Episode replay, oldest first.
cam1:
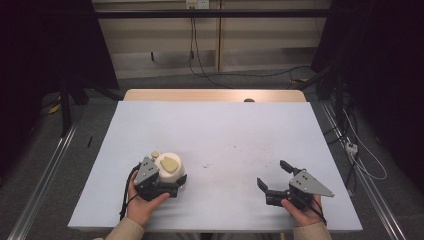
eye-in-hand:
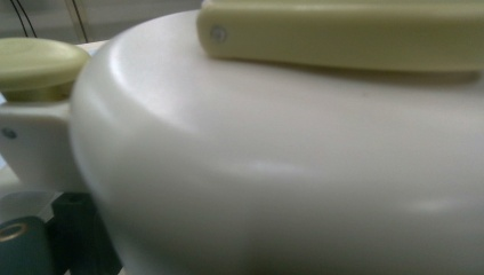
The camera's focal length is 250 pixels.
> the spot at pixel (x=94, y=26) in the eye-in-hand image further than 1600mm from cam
No
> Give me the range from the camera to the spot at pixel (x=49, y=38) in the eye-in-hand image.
1147mm
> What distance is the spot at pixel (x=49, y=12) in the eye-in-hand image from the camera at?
1102mm
